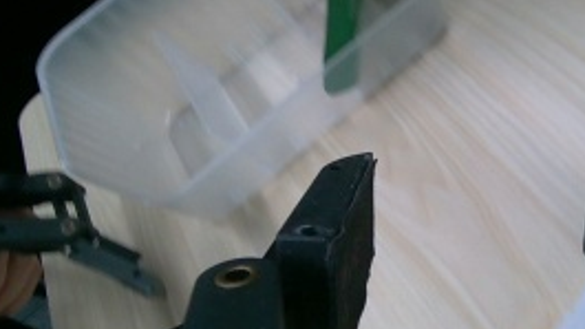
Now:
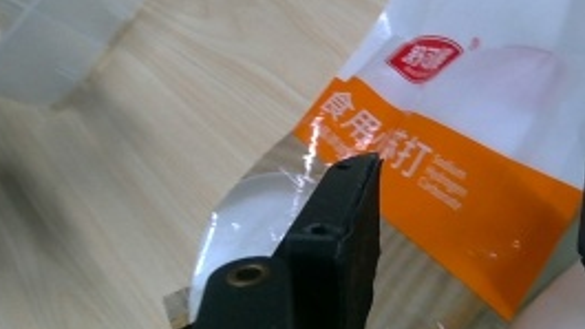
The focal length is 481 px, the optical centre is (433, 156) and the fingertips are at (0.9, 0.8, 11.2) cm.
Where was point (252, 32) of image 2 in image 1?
[440, 219]
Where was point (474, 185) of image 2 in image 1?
out of view
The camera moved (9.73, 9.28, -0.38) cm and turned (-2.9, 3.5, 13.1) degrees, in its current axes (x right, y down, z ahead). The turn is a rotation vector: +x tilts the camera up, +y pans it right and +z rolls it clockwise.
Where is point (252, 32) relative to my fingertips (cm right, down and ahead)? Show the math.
In image 1: (440, 219)
Lens distortion: small
With the camera's turn undone = (440, 219) rotated by (2.9, -3.5, -13.1) degrees = (422, 195)
Shift in x = 422 − 252 = 170 px
Pixels from centre = 422 − 433 = -11 px
Depth = (focal length × move right − pixels from centre × move ahead) ÷ shift = (481 × 9.73 − (-11) × (-0.38)) ÷ 170 = (4680.13 − 4.18) ÷ 170 = 4675.95 ÷ 170 = 27.5 cm
Right of the camera = (x − centre x) × depth ÷ focal length = (252 − 433) × 27.5 ÷ 481 = -10.3 cm
Down from the camera = (y − centre y) × depth ÷ focal length = (32 − 156) × 27.5 ÷ 481 = -7.1 cm
From the fingertips = (right, down, depth) − fingertips = (-10.3, -7.1, 27.5) − (0.9, 0.8, 11.2) = (-11.2, -7.9, 16.3) cm
Between the fingers? no
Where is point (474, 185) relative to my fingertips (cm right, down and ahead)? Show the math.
In image 1: out of view, so can't triangulate
Depth ≈ 14.8 cm
Right of the camera = (x − centre x) × depth ÷ focal length = (474 − 433) × 14.8 ÷ 481 = 1.3 cm
Down from the camera = (y − centre y) × depth ÷ focal length = (185 − 156) × 14.8 ÷ 481 = 0.9 cm
From the fingertips = (right, down, depth) − fingertips = (1.3, 0.9, 14.8) − (0.9, 0.8, 11.2) = (0.4, 0.1, 3.6) cm
Between the fingers? no
